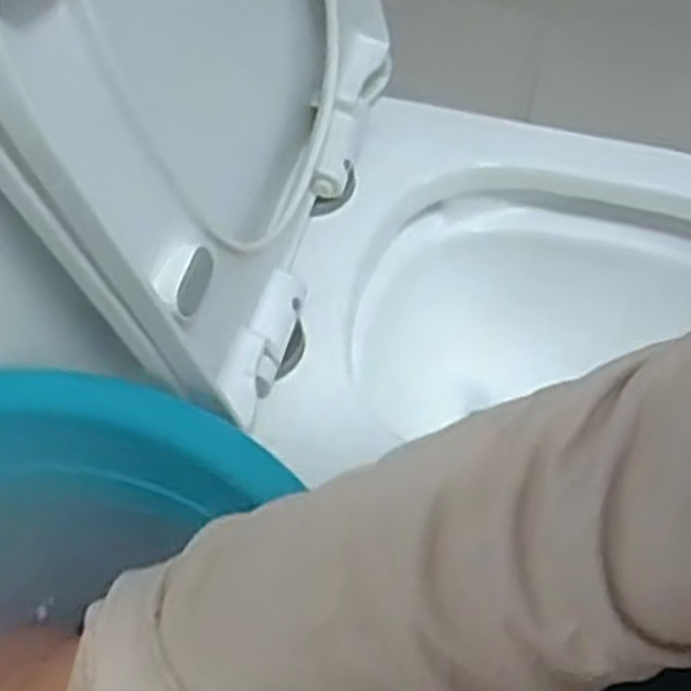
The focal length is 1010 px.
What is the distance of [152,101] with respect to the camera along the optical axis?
760 mm

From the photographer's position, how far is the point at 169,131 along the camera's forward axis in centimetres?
77.7

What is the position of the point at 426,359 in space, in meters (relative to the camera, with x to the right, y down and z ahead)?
(0.073, 0.012, 0.889)

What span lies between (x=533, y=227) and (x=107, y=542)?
0.427 m

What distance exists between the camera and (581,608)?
0.305 m

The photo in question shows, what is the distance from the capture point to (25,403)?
551 mm

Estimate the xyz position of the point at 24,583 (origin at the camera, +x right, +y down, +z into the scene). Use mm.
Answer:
(-171, 129, 565)

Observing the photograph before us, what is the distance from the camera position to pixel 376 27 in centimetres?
75.2

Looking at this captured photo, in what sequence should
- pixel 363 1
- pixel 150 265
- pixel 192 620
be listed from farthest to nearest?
pixel 363 1 > pixel 150 265 > pixel 192 620

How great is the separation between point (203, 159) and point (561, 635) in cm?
55.9

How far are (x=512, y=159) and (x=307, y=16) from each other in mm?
186

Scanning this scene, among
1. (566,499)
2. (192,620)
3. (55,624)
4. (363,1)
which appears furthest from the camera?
(363,1)

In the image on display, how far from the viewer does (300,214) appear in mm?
740

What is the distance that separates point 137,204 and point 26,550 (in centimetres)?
20.8

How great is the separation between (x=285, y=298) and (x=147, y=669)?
30.7cm

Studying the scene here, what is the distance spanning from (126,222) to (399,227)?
14.28 inches

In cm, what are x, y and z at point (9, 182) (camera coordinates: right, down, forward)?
(-14.0, -6.8, 45.3)

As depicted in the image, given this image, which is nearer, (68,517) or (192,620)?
(192,620)

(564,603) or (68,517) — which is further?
(68,517)

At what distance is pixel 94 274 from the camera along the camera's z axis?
0.495m

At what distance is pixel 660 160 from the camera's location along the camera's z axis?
2.473 feet

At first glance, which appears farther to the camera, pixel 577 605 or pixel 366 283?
pixel 366 283

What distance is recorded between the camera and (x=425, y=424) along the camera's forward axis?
35.75 inches
